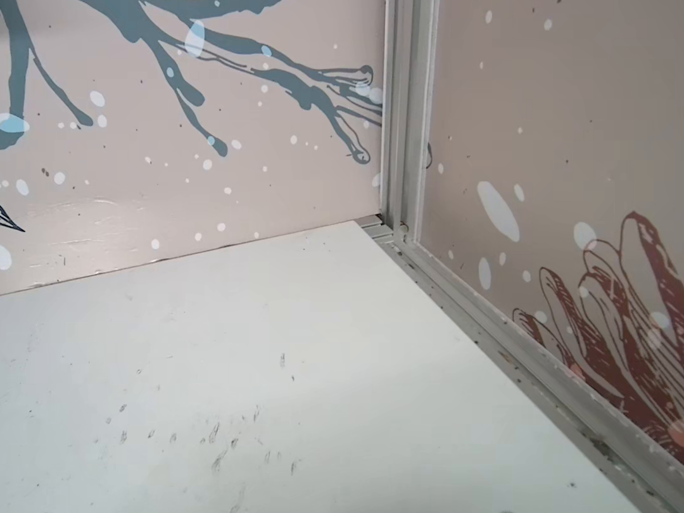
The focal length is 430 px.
[INFO] real distance the point at (390, 54) to the point at (164, 170): 29 cm
[INFO] depth to the point at (164, 170): 48 cm
[INFO] distance from the point at (677, 461) to the point at (664, 283): 11 cm
[INFO] closer to viewer the point at (601, 435) vs the point at (367, 126): the point at (601, 435)
[INFO] range offset the point at (390, 54) behind the point at (664, 283): 21 cm
[INFO] 3D distance between the point at (392, 353) and the point at (367, 126): 32 cm
